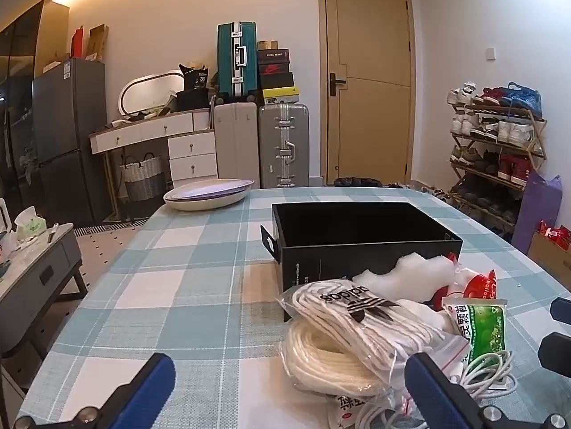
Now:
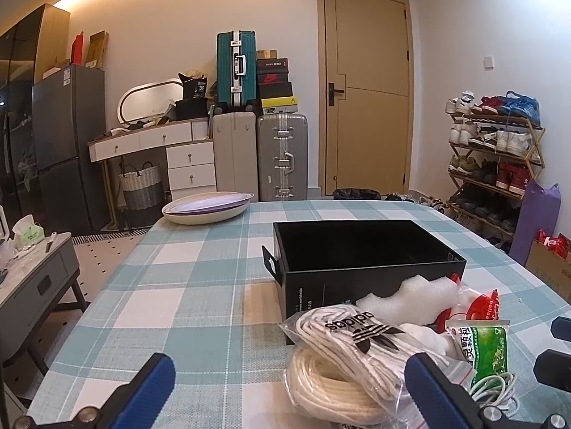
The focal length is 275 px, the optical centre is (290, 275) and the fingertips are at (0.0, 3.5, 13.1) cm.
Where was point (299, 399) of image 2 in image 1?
[295, 371]
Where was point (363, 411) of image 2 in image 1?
[358, 381]
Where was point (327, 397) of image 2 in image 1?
[322, 368]
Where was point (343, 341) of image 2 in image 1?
[338, 311]
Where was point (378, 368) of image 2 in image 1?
[372, 337]
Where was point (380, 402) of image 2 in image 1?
[374, 371]
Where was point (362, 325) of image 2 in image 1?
[358, 298]
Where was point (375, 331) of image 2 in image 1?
[370, 303]
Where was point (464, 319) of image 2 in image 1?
[461, 297]
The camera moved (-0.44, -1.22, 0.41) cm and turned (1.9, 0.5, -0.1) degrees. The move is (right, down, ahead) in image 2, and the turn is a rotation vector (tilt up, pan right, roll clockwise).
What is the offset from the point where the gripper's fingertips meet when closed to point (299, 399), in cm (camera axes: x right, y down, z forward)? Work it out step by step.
Same point in image 1: (295, 371)
Lens distortion: too large to triangulate
Depth ≈ 16.0 cm
Right of the camera ≈ 0.6 cm
Down from the camera ≈ 7.8 cm
From the fingertips = (right, down, depth) - fingertips = (0.6, 7.8, 16.0) - (0.0, 3.5, 13.1) = (0.6, 4.3, 2.9) cm
Would closing now pinch that exact spot? no
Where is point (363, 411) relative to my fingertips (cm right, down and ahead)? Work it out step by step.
Same point in image 1: (358, 381)
Lens distortion: too large to triangulate
Depth ≈ 14.2 cm
Right of the camera ≈ 4.3 cm
Down from the camera ≈ 7.9 cm
From the fingertips = (right, down, depth) - fingertips = (4.3, 7.9, 14.2) - (0.0, 3.5, 13.1) = (4.3, 4.4, 1.1) cm
Would closing now pinch that exact spot? no
